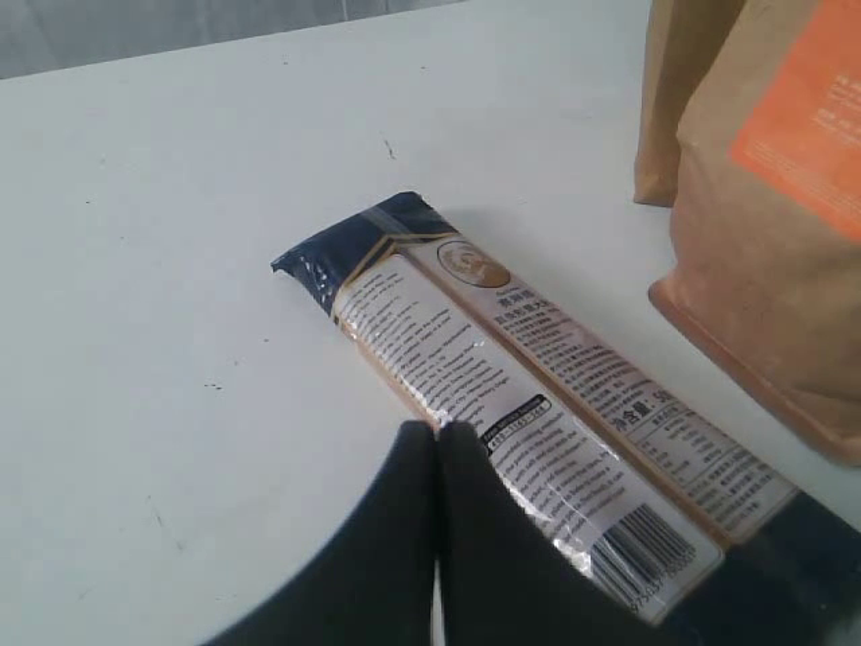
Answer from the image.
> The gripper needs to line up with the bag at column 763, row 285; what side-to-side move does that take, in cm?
right by 13.1 centimetres
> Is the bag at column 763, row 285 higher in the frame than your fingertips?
yes
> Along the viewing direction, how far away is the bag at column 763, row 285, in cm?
26.4 centimetres
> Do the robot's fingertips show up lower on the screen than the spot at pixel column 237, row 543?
no
